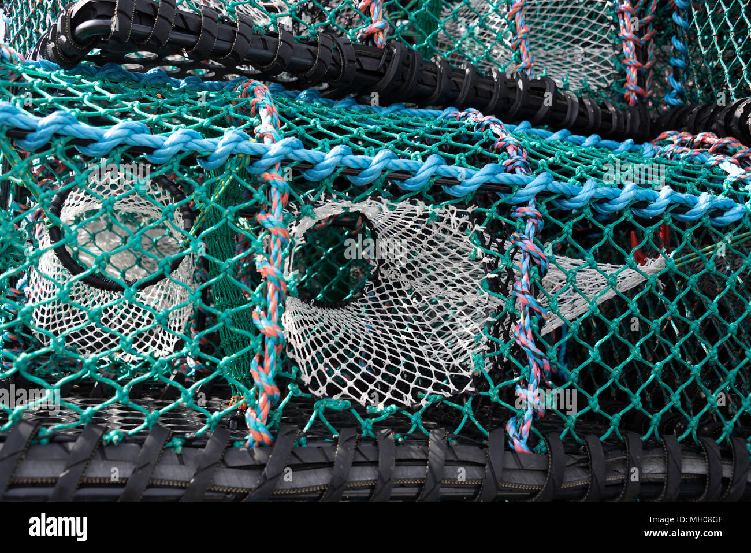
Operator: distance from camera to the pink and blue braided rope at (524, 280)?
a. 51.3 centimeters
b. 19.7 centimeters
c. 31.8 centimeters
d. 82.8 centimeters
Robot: d. 82.8 centimeters
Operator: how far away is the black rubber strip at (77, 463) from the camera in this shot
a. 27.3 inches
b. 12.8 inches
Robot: a. 27.3 inches
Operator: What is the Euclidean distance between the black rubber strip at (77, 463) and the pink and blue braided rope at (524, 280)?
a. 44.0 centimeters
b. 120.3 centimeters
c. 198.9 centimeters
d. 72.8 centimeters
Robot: a. 44.0 centimeters
